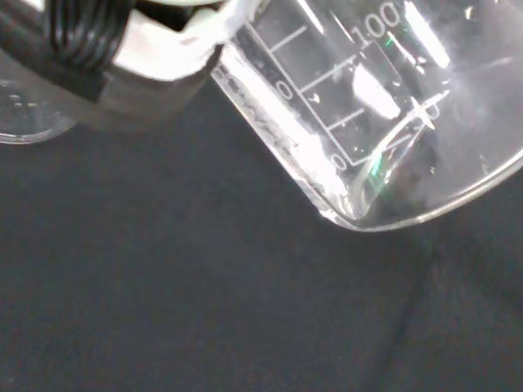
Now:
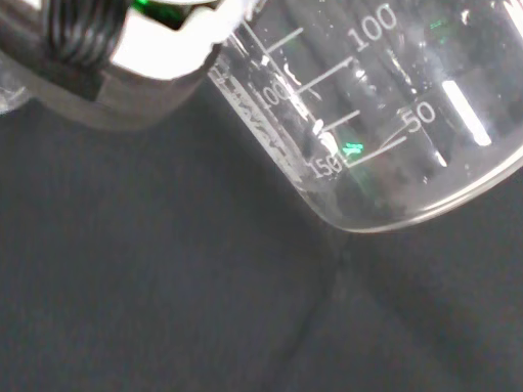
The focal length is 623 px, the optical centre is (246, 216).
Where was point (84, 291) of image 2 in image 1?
[150, 305]
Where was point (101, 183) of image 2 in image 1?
[157, 194]
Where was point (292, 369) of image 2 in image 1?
[392, 376]
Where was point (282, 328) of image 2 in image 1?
[375, 331]
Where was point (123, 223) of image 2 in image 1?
[184, 233]
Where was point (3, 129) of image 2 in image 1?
[53, 151]
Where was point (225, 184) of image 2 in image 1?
[289, 183]
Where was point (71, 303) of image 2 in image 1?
[138, 318]
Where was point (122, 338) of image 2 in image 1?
[196, 351]
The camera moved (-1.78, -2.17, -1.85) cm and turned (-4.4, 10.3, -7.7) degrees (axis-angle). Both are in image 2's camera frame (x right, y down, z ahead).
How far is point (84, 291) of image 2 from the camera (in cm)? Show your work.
Match in image 1: (150, 305)
Lens distortion: small
Corrected for the turn = (150, 305) rotated by (4.4, -10.3, 7.7) degrees = (24, 238)
Shift in x = 24 - 84 = -60 px
Pixels from centre = 24 - 246 = -222 px
Depth = (focal length * move right - pixels from centre * move ahead) / shift = (623 * (-1.78) - (-222) * (-1.85)) / (-60) = (-1108.94 - 410.7) / (-60) = -1519.64 / (-60) = 25.3 cm
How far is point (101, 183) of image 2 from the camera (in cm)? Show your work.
Match in image 1: (157, 194)
Lens distortion: small
Corrected for the turn = (157, 194) rotated by (4.4, -10.3, 7.7) degrees = (45, 124)
Shift in y = 124 - 183 = -59 px
Pixels from centre = 124 - 216 = -92 px
Depth = (focal length * move down - pixels from centre * move ahead) / shift = (623 * (-2.17) - (-92) * (-1.85)) / (-59) = (-1351.91 - 170.2) / (-59) = -1522.11 / (-59) = 25.8 cm
